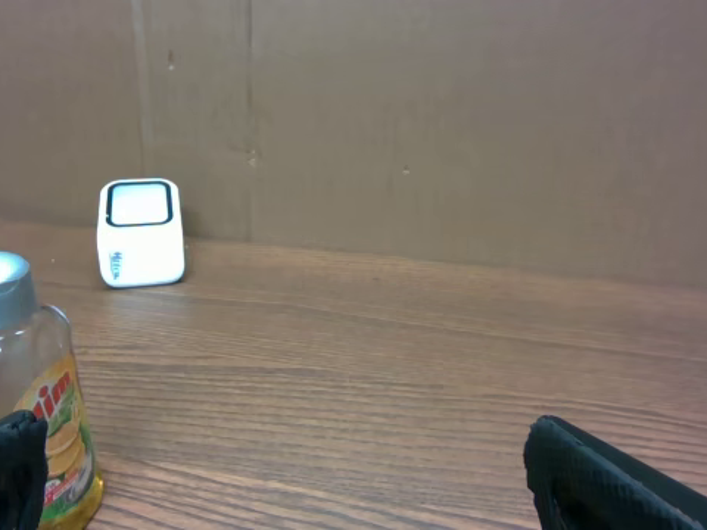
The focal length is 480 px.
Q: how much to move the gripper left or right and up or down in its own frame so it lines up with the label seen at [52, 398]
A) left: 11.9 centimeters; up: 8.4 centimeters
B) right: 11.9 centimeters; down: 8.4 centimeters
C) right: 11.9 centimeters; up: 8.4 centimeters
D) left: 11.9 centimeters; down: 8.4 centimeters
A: D
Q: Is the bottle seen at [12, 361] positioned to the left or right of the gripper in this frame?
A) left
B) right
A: A
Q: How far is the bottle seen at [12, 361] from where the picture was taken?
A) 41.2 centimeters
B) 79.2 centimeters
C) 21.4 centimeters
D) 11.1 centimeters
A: C
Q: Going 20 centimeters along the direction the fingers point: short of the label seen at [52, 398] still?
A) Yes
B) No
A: B
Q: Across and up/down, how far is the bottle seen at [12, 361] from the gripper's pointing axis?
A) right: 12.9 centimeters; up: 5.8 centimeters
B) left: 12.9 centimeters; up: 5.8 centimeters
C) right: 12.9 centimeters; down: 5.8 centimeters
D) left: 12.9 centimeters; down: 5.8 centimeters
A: D
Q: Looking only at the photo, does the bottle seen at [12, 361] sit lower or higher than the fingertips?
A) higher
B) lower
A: A
